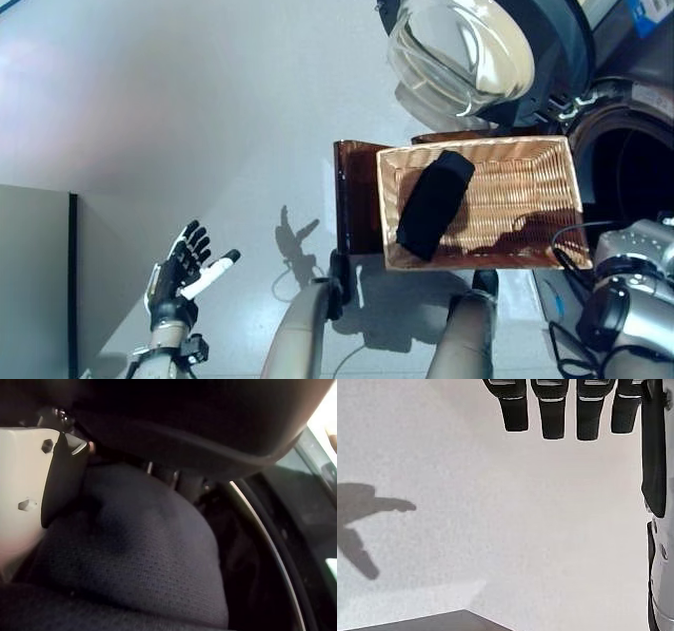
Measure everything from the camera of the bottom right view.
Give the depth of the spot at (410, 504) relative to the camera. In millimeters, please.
721 millimeters
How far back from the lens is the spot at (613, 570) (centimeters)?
101.2 centimeters
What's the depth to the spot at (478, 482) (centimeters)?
81.5 centimeters
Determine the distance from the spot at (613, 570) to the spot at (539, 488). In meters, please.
0.368 meters
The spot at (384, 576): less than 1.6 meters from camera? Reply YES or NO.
YES
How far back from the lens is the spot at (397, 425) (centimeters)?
73.4 centimeters
